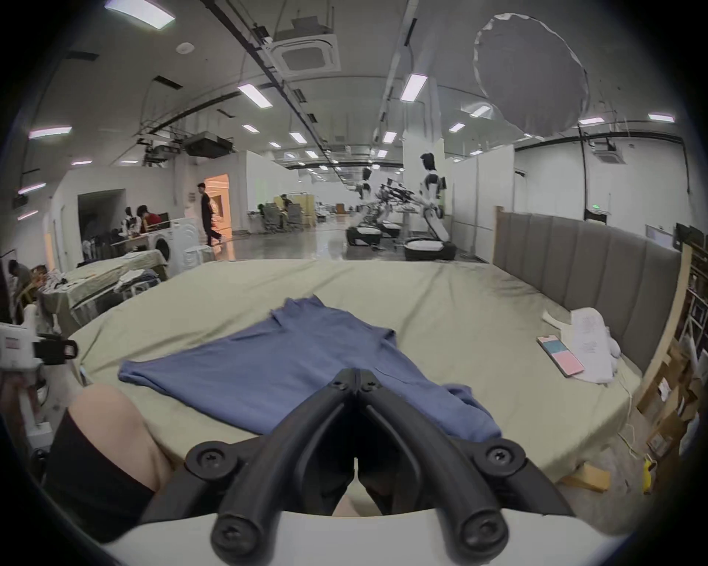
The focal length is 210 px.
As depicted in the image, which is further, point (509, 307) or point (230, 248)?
point (230, 248)

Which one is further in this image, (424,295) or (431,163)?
(431,163)

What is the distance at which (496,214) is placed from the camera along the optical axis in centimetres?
108.0

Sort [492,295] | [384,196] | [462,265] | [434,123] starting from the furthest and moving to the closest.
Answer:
[434,123] > [384,196] > [462,265] > [492,295]

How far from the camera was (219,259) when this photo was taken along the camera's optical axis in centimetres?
377.7

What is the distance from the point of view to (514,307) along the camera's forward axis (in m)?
0.60

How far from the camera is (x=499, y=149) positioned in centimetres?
210.8

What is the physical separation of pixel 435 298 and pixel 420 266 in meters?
0.44

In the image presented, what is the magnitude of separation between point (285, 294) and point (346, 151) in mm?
9112

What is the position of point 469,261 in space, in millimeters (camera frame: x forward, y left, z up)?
(3137, -1919, 367)

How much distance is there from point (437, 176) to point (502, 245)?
5.468ft

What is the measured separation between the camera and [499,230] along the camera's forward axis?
42.09 inches

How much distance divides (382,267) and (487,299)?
548 mm

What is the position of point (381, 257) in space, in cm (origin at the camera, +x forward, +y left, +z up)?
(342.4, -44.8, 43.2)

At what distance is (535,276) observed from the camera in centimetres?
75.6

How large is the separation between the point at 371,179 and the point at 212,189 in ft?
21.50

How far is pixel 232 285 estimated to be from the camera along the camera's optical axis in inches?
32.21

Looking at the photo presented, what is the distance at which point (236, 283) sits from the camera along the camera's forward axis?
0.86m

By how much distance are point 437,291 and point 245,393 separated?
70.7 cm

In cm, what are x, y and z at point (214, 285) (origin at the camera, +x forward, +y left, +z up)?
(81.9, 63.5, -1.2)

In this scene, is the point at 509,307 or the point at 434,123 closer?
the point at 509,307

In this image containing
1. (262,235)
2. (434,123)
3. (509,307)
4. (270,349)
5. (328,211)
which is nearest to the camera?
(270,349)

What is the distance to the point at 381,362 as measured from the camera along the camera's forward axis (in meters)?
0.39
